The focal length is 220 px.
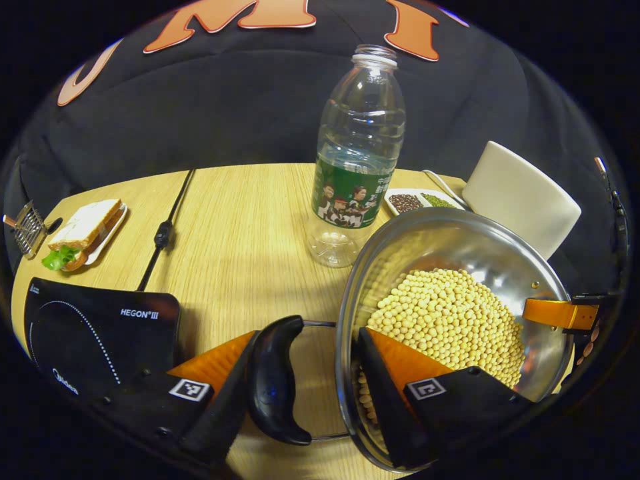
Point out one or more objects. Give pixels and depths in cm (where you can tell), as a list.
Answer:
- clear plastic bottle (357, 157)
- small plate (107, 239)
- wooden worktop (239, 220): 26.3 cm
- small wire rack (27, 227)

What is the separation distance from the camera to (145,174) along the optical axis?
1.175 ft

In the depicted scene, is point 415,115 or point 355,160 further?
point 415,115

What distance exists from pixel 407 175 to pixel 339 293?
37.6cm

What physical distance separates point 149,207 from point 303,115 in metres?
0.335

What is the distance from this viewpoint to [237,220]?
26.2 cm

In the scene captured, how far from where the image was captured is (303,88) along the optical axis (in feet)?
0.964

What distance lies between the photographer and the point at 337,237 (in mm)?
196

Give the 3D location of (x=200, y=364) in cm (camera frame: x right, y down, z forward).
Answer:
(-6.3, 7.7, 8.4)

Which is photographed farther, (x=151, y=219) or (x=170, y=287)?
(x=151, y=219)

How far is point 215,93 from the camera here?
26.3 cm

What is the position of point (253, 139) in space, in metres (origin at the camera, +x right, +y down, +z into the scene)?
(-0.130, -0.230, 0.370)

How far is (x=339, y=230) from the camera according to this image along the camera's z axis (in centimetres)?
18.9

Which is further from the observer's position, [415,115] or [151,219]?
[415,115]

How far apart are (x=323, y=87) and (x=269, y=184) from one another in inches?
9.39

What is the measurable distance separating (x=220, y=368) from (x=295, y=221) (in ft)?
0.719

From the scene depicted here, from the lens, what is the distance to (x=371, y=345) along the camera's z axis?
0.117 m

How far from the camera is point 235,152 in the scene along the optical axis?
1.267 feet
